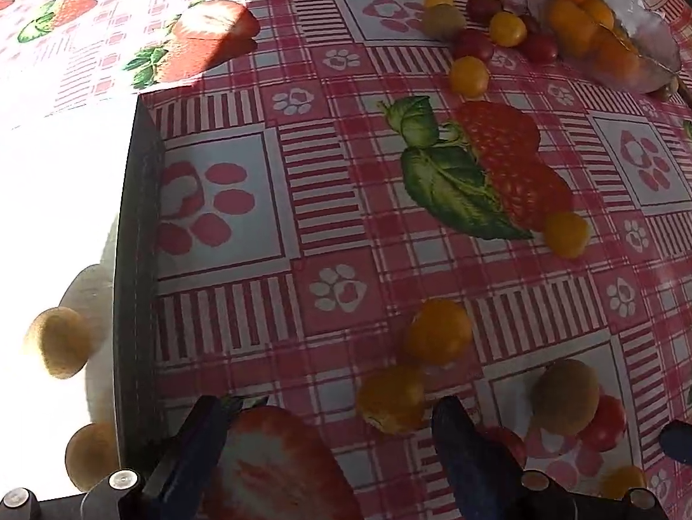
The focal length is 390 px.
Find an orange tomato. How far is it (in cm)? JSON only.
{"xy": [437, 338], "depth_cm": 11.6}
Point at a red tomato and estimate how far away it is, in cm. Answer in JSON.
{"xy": [607, 427], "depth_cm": 10.8}
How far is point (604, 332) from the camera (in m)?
0.134
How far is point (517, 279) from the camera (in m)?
0.139
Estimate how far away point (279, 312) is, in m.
0.133
